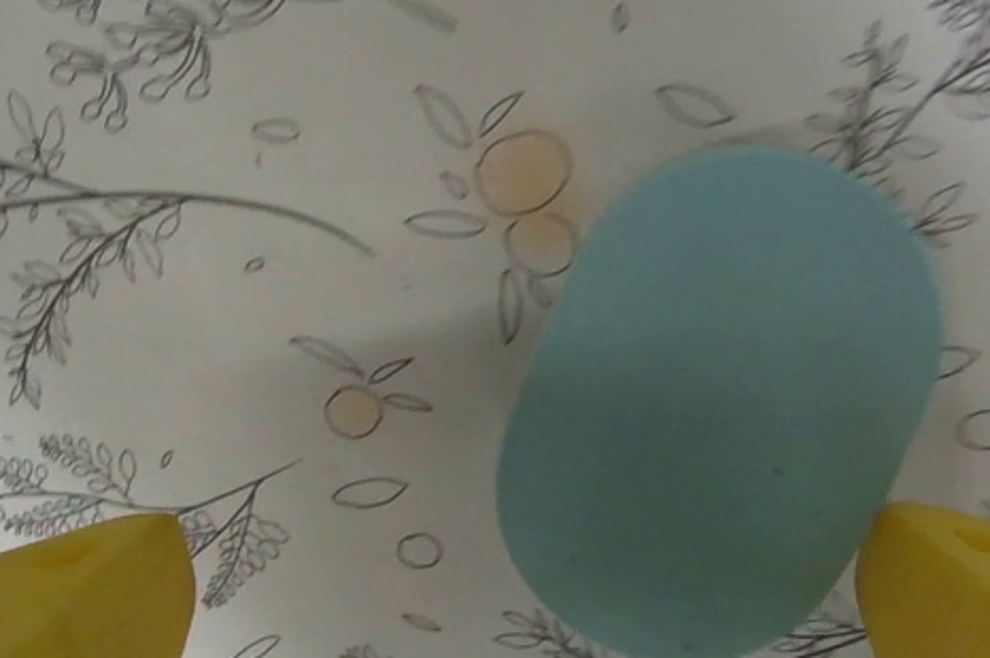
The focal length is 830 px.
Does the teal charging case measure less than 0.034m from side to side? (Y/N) N.
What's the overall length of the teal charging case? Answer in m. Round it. 0.07
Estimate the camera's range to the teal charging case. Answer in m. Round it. 0.10
